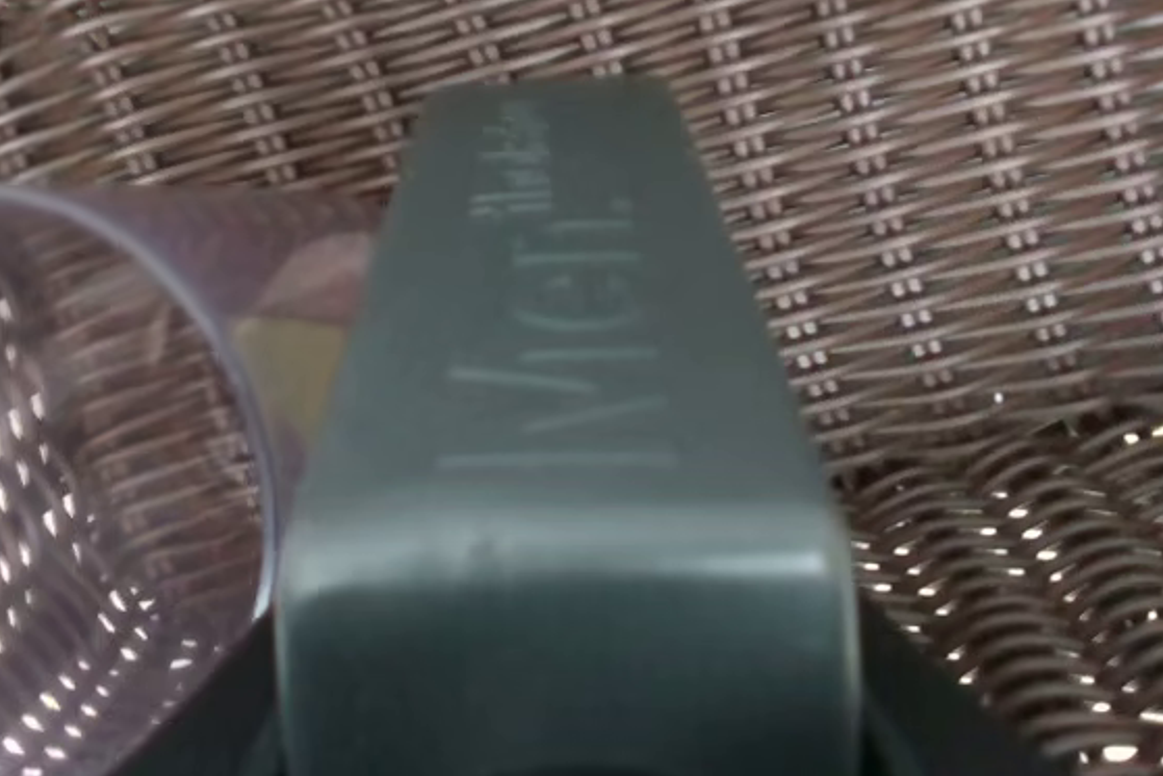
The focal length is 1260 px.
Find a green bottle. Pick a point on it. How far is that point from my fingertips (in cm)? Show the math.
Where the fingertips would meet: at (564, 599), depth ≈ 12.4 cm
Green bottle: at (560, 473), depth ≈ 8.0 cm
Ahead = object depth − fingertip depth = 8.0 − 12.4 = -4.4 cm
Right of the fingertips ≈ -0.1 cm
Down from the fingertips ≈ -1.9 cm
Distance = √(ahead² + right² + down²) = √((-4.4)² + (-0.1)² + (-1.9)²) = 4.8 cm
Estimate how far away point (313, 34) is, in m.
0.234
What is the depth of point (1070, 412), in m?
0.232
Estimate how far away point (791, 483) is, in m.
0.079
